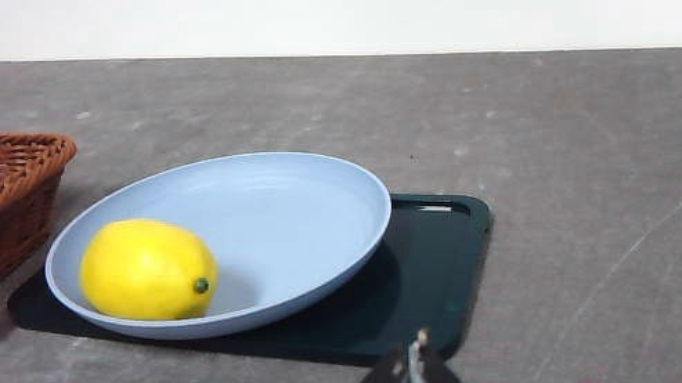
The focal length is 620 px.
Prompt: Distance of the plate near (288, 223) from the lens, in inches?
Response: Close to 16.2 inches.

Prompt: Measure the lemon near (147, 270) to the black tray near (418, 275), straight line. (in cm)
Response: Just about 14.4 centimetres.

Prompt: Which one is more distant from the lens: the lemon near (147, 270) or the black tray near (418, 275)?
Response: The black tray, it's more distant.

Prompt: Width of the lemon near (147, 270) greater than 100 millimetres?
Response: no

